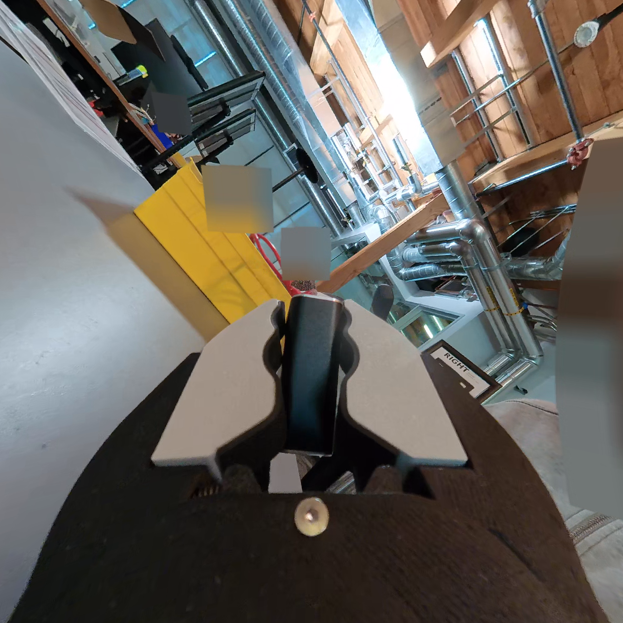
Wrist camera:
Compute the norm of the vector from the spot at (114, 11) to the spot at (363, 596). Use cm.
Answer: 295.4 centimetres.
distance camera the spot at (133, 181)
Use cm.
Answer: 52.5 centimetres.
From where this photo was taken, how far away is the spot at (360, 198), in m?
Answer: 4.872 metres.
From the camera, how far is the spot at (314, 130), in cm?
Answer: 498.3 centimetres.
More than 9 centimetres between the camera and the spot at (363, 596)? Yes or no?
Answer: No.
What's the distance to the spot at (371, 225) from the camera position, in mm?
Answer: 4559 millimetres.
